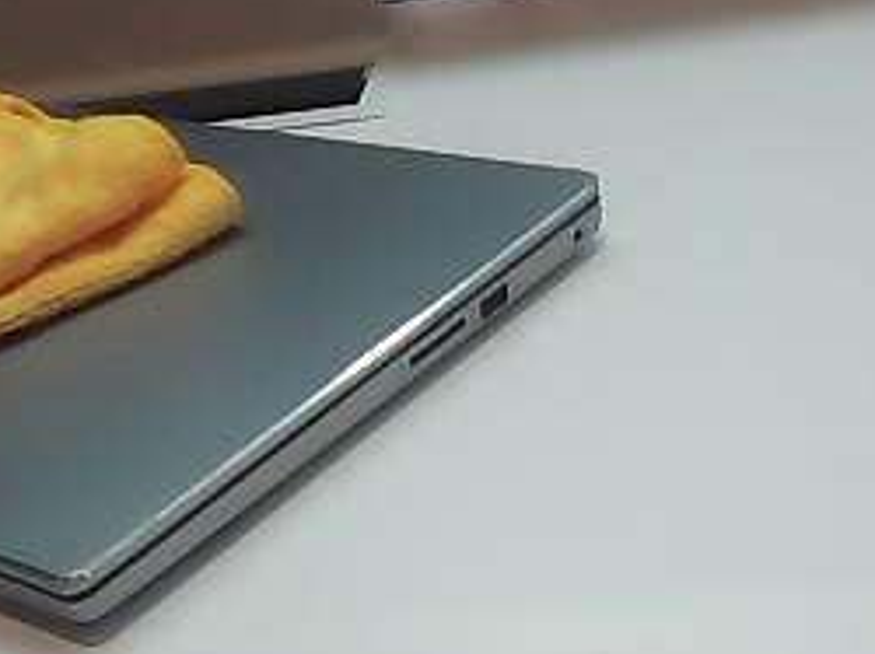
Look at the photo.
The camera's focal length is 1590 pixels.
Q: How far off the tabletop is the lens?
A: approximately 8.3 inches
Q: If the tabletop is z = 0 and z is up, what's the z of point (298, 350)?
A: approximately 0.7 inches
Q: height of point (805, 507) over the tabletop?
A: approximately 0.0 inches
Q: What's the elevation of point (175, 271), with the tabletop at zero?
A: approximately 0.8 inches
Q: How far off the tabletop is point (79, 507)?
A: approximately 0.7 inches
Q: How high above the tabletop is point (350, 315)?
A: approximately 0.8 inches
